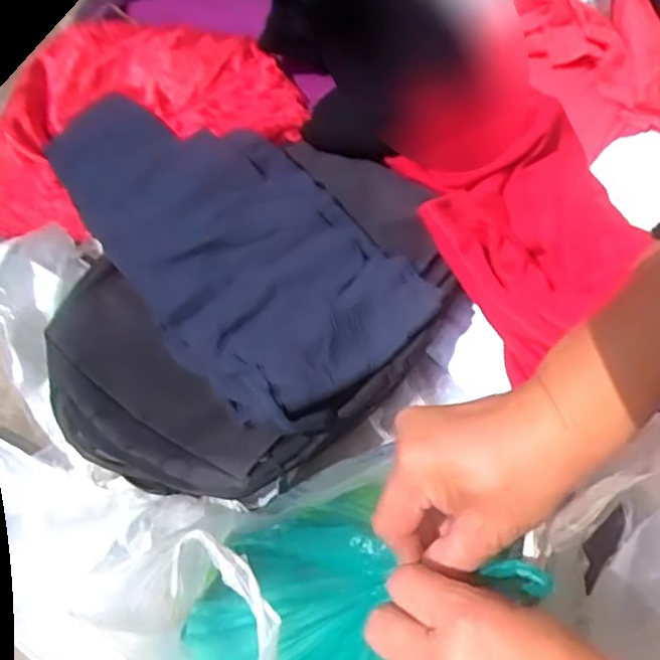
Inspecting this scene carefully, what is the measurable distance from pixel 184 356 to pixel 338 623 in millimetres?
292

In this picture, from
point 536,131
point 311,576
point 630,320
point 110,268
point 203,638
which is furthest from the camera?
point 536,131

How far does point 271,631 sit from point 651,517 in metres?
0.26

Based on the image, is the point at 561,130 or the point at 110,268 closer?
the point at 110,268

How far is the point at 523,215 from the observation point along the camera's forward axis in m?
0.75

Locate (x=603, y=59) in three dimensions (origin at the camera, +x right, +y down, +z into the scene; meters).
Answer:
(0.319, -0.316, 0.803)

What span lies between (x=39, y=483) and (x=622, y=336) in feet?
1.63

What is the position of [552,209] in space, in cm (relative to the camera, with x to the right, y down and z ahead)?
(22.9, -12.4, 70.6)

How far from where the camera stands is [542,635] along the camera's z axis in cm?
27.7

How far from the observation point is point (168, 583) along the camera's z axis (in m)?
0.38

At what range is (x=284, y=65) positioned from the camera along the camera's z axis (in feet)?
2.74

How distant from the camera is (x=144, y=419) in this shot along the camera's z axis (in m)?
0.59

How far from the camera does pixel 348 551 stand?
1.291ft

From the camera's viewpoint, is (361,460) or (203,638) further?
(361,460)

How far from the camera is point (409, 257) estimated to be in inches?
27.29

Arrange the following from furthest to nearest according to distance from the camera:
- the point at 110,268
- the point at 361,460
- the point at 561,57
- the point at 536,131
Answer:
the point at 561,57 > the point at 536,131 > the point at 110,268 > the point at 361,460

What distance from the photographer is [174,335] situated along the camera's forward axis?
2.011ft

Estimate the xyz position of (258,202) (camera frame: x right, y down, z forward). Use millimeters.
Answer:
(-71, -125, 676)

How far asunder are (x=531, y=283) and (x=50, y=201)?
52.4 cm

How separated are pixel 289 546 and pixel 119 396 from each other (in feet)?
0.74

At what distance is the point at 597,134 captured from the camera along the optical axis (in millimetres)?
805

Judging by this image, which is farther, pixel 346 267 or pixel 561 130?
pixel 561 130

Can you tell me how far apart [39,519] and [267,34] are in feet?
1.83
